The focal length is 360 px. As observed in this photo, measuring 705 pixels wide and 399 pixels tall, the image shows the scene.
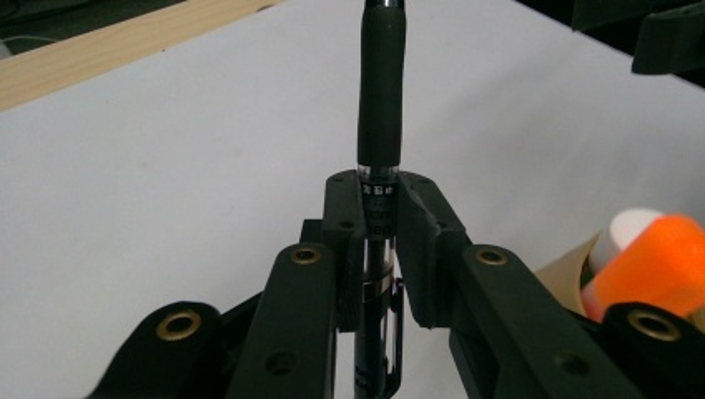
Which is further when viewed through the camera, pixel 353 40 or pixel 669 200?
pixel 353 40

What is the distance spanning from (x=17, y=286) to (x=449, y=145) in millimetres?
298

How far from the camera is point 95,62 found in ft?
1.078

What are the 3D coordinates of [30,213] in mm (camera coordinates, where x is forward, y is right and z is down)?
(220, -198, 8)

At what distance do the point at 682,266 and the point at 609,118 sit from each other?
0.301 m

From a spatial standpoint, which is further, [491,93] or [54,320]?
[491,93]

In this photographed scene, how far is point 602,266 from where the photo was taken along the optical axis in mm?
142

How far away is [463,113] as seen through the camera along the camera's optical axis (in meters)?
0.325

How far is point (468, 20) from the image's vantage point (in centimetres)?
42.2

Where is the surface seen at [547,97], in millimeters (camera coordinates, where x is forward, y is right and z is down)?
(356, 194, -102)

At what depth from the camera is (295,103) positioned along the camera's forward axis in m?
0.304

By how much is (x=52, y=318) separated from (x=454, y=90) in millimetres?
341

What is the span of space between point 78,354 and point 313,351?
0.195m

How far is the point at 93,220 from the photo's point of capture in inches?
8.77

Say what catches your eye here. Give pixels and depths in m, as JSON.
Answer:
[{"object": "pen", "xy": [381, 100], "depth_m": 0.083}, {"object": "orange marker", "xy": [657, 256], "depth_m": 0.113}]

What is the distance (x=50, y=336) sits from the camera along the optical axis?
0.184 metres

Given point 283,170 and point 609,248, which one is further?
point 283,170

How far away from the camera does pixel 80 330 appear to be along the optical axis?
18.7cm
